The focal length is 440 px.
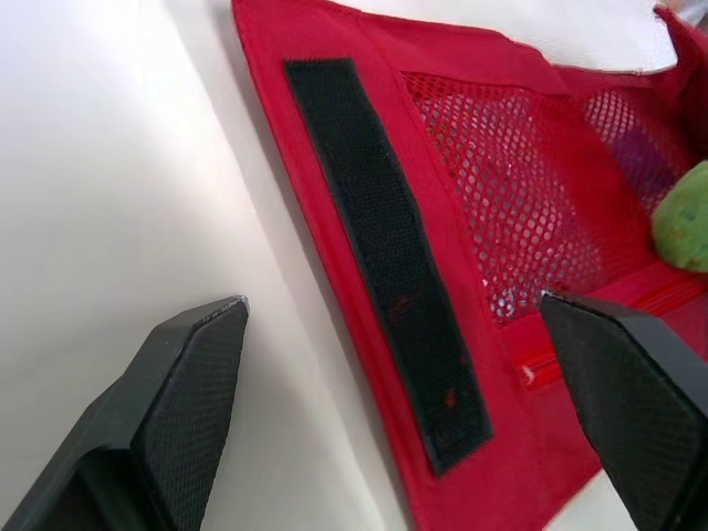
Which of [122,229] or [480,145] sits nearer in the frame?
[122,229]

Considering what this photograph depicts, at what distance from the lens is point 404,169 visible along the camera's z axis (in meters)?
0.122

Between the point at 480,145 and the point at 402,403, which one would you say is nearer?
the point at 402,403

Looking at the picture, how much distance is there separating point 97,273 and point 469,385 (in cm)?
8.9

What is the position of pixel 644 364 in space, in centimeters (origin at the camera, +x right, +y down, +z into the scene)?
(4.3, 1.4, 6.5)

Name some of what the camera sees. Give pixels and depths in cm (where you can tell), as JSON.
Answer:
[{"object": "black fuzzy velcro strip", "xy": [388, 266], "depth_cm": 11.0}, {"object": "mesh pocket", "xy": [521, 188]}, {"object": "red zip", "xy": [537, 372]}]

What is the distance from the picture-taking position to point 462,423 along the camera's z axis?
0.340 feet

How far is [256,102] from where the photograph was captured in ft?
0.391

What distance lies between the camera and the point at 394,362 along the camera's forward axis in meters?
0.104

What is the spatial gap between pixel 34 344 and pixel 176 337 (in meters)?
0.029

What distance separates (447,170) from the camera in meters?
0.134

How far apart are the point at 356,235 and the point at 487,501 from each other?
7.1cm

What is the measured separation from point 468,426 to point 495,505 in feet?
0.065

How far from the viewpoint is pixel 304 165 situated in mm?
111

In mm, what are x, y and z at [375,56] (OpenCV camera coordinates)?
(5, -66, 134)

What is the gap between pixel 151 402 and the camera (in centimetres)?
6.0

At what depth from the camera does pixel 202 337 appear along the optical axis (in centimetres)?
7.4

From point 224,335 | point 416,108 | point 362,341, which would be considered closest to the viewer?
point 224,335
